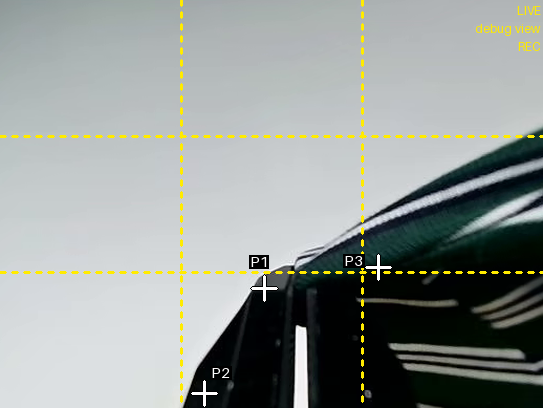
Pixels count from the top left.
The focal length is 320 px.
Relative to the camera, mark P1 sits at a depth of 7.4 cm.
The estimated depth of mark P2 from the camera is 5.4 cm.
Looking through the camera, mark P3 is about 7.5 cm away.
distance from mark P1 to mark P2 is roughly 2.6 cm
